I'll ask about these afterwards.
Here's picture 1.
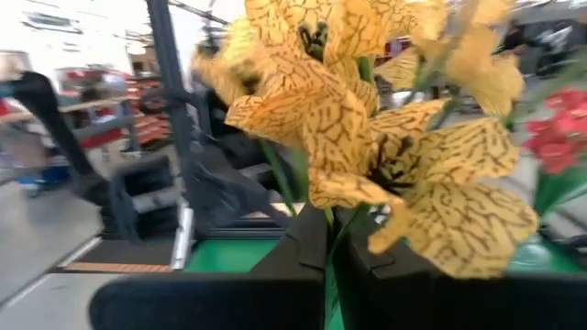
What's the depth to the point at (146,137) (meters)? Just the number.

4.70

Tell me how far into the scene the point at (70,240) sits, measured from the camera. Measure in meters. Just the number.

2.49

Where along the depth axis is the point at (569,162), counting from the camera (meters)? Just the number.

0.33

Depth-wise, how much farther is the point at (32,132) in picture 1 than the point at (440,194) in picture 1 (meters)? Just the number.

3.24

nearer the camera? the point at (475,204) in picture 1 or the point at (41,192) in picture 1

point at (475,204) in picture 1

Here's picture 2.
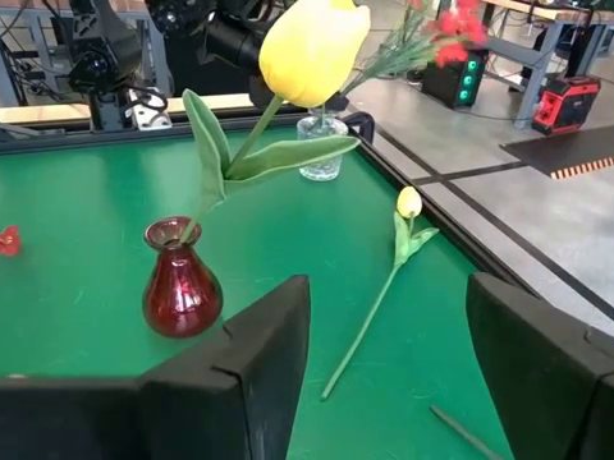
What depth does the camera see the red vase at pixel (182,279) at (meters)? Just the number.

0.35

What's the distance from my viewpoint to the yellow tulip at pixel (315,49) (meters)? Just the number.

0.16

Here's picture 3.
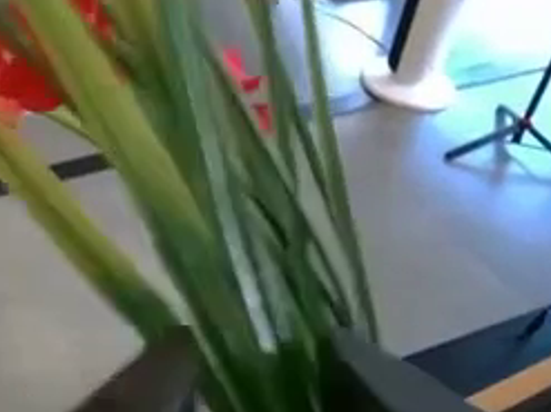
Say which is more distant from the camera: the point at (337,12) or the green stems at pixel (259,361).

point at (337,12)

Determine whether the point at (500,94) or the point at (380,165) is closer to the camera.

point at (380,165)

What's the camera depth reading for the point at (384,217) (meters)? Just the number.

1.93

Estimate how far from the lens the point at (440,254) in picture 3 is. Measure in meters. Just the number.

1.85

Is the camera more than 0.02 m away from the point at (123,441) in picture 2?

Yes.

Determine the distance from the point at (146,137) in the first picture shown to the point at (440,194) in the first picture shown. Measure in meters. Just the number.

5.20

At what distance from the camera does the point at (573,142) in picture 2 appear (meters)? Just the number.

3.07

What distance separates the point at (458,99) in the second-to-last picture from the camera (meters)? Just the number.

3.41

